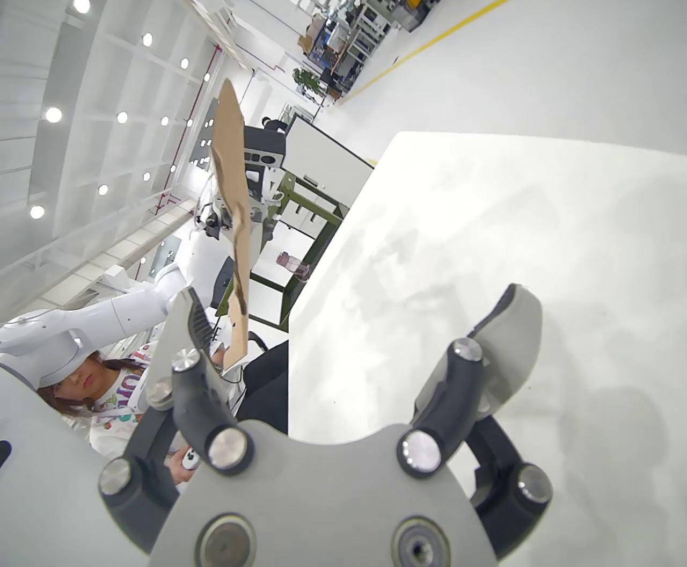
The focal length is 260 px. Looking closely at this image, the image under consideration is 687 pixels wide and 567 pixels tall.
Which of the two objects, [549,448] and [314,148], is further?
[314,148]

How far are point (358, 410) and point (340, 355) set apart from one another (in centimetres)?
11.2

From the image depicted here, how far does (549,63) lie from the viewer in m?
1.02

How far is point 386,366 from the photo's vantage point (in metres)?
0.32

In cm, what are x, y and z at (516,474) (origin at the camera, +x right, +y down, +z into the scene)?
(4.8, 5.3, 6.2)

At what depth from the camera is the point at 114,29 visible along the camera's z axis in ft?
11.30

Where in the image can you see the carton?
(242,226)

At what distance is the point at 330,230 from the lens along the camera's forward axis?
4.166ft

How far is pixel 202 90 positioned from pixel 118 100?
2222mm

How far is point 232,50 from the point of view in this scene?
535.3cm

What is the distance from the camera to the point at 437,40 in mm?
2203

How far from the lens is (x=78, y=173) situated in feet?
13.79

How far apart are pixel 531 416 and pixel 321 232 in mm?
1202

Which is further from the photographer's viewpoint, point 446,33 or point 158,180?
point 158,180

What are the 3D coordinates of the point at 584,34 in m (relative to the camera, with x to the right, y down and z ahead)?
(1.055, -0.991, 0.897)

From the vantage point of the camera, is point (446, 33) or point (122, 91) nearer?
point (446, 33)

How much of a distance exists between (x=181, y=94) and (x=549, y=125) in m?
7.09

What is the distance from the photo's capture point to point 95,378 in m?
0.76
